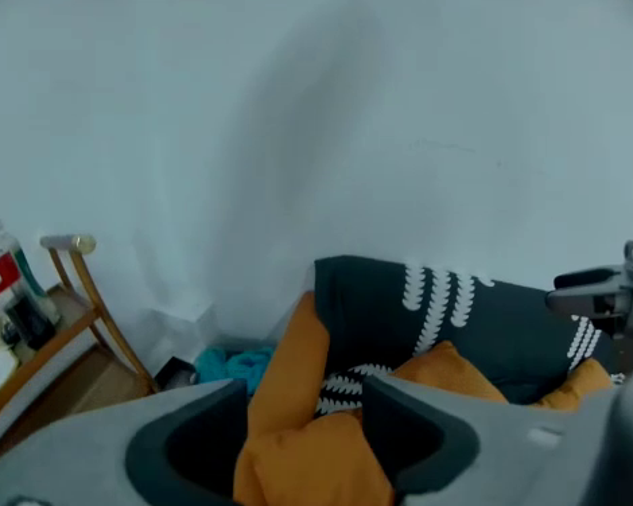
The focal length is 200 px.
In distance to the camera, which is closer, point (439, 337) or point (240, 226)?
point (439, 337)

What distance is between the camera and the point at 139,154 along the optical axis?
1.567 ft

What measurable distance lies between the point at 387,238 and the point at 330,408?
16.12 inches

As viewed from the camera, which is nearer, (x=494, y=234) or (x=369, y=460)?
(x=369, y=460)

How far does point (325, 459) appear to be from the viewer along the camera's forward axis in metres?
0.167

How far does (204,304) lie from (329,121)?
2.193 ft

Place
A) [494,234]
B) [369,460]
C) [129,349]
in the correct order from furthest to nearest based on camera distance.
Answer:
[494,234] → [129,349] → [369,460]

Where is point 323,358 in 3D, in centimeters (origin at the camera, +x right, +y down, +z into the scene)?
(1.6, 21.0, 37.0)

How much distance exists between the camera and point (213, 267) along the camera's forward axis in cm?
59.3

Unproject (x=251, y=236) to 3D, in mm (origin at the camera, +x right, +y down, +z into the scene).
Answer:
(-173, -47, 530)

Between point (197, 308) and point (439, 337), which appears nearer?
point (439, 337)

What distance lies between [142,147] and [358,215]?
660mm

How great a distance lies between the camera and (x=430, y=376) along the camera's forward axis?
0.325 m

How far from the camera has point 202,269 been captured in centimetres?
60.6

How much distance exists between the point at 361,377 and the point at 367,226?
14.52 inches

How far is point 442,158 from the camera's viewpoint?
384 mm

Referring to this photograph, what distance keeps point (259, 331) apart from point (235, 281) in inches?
8.09

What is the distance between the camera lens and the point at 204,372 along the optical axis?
519 mm

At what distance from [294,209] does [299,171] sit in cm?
8.8

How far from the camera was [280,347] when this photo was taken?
0.369m

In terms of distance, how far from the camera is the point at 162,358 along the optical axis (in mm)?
656

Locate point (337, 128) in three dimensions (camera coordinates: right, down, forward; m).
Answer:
(0.045, -0.263, 0.404)

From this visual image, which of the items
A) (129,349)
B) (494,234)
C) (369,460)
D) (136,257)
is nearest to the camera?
(369,460)
